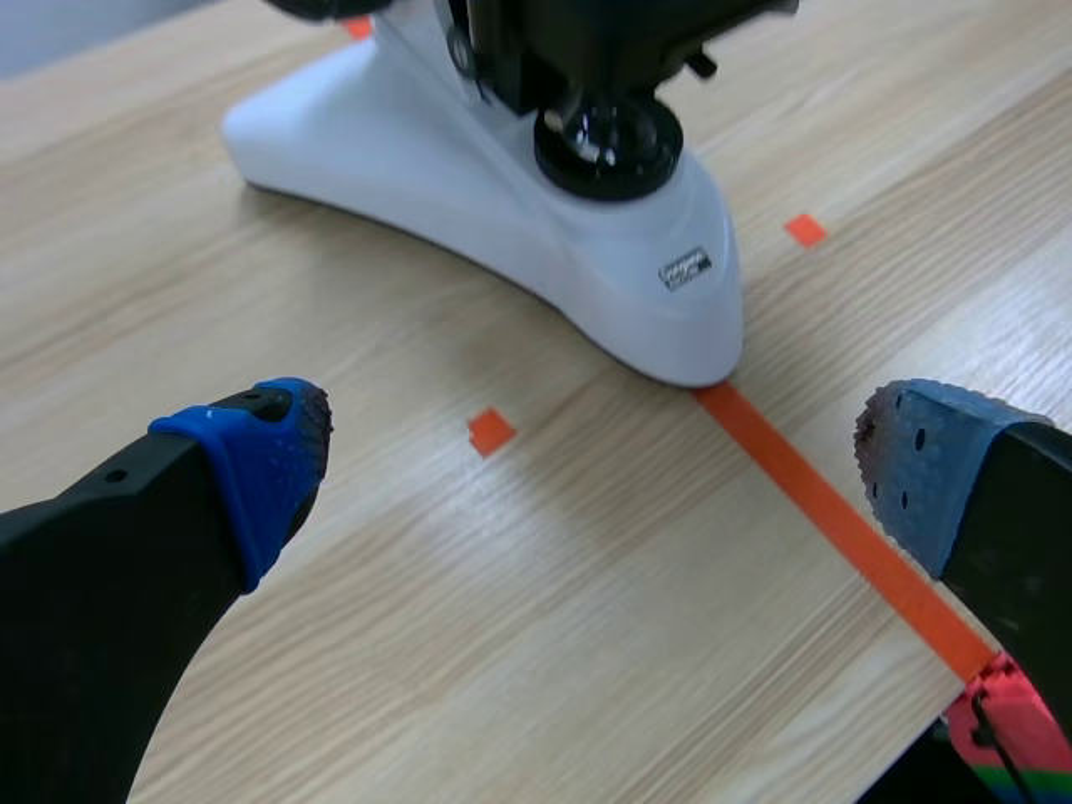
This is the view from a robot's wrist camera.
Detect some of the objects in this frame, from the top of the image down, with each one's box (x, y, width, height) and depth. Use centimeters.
orange tape square: [786, 214, 41, 34], 37.5 cm
orange tape strip: [695, 384, 302, 298], 28.2 cm
orange tape strip: [469, 409, 47, 48], 31.4 cm

